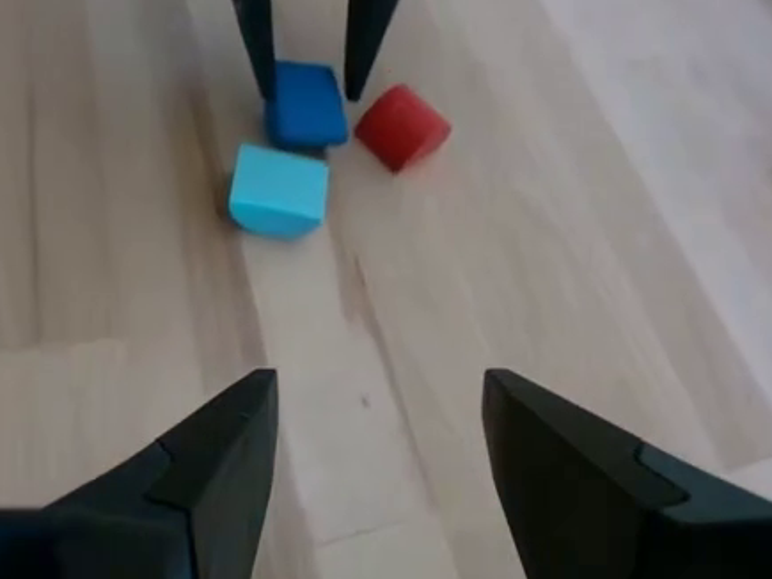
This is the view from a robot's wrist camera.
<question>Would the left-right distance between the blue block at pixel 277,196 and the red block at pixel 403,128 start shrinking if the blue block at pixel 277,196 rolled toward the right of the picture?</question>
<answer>Yes.</answer>
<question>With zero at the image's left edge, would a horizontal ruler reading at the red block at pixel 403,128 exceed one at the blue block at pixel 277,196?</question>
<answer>Yes.</answer>
